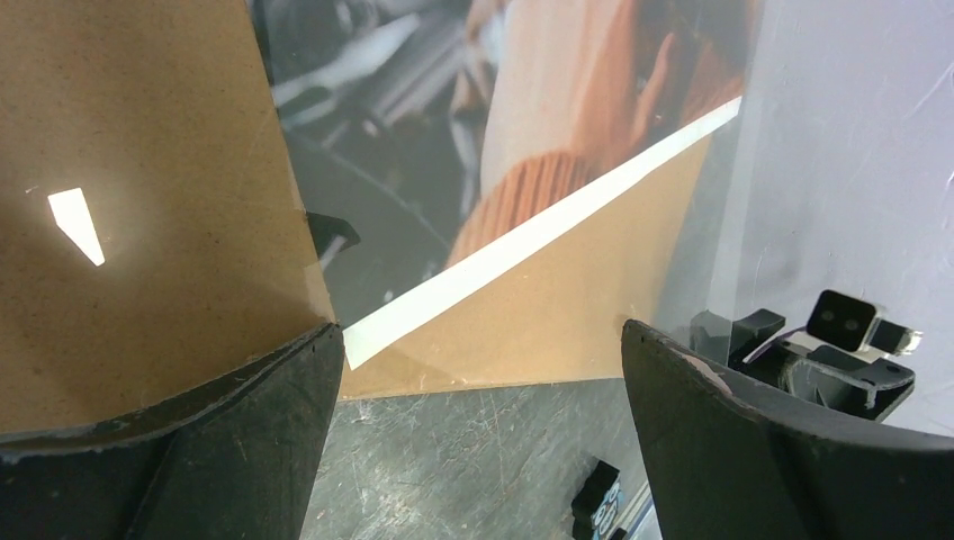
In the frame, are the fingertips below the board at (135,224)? yes
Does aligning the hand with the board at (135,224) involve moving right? no
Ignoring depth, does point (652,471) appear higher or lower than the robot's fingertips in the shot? lower
